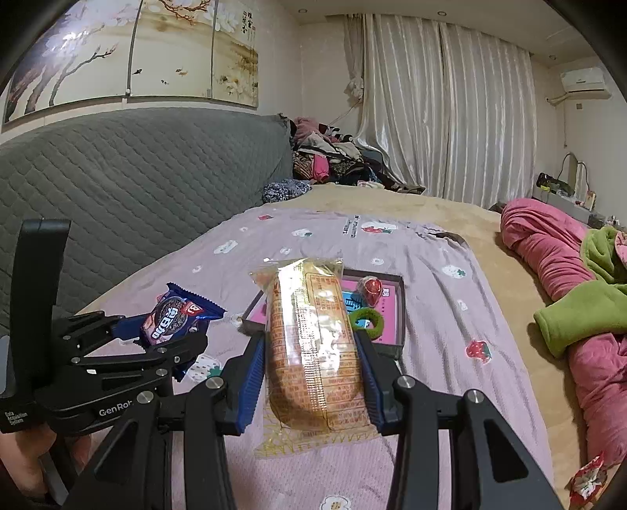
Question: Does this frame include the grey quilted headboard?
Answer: yes

